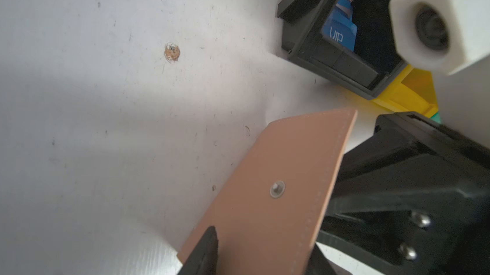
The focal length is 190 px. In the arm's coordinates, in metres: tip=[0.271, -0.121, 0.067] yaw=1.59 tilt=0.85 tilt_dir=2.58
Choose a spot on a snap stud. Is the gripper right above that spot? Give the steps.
Snap stud: pixel (277, 191)
Spot straight below the gripper: (245, 230)
Offset right in the picture ~ 0.013 m
Offset up in the picture ~ 0.017 m
Picture right, in the arm's axes = (cos(yaw), sin(yaw)) = (cos(1.59), sin(1.59)) = (-0.019, 1.000)
Picture up, in the arm's axes = (-sin(yaw), cos(yaw)) = (-1.000, -0.019)
Move = offset right * picture right + offset up * picture up = 0.013 * (-0.019, 1.000) + 0.017 * (-1.000, -0.019) = (-0.017, 0.013) m
Target = tip + move = (0.271, -0.121) + (-0.017, 0.013) = (0.254, -0.108) m
Length of the move = sqrt((-0.017)**2 + 0.013**2) = 0.021 m
Lined up (within 0.02 m)? 0.021 >= 0.02, so no
